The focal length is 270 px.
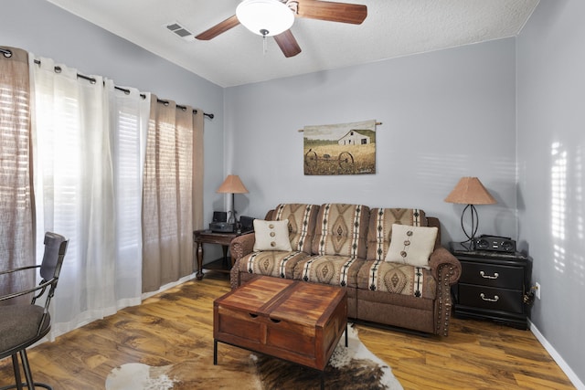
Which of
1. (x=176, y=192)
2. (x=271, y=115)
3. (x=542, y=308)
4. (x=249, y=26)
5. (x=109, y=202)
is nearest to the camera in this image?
(x=249, y=26)

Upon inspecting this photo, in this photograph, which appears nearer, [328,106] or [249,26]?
[249,26]

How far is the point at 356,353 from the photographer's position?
203cm

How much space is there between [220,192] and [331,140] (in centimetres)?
161

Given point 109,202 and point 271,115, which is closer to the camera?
point 109,202

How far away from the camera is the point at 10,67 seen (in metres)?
1.94

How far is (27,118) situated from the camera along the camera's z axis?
2.02 metres

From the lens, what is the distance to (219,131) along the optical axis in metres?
4.16

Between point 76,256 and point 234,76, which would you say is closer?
point 76,256

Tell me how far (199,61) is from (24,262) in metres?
2.65

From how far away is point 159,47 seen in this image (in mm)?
2994

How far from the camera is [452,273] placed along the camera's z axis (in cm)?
222

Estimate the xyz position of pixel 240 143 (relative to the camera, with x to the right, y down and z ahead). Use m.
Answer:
(-0.78, -0.77, 4.15)

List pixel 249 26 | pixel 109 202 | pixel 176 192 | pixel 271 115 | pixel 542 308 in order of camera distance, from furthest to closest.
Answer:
pixel 271 115 > pixel 176 192 > pixel 109 202 > pixel 542 308 > pixel 249 26

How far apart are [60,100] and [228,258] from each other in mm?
2633

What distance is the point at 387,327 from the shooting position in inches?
94.8

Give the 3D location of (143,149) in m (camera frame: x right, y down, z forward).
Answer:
(-1.57, -0.48, 2.91)

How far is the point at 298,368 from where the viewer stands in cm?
186

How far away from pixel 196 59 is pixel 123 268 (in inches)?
98.0

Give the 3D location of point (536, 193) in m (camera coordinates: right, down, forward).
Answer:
(2.07, -0.02, 2.34)

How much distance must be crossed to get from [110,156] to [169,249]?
125cm

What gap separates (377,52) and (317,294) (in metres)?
2.71

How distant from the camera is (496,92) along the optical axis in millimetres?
2850
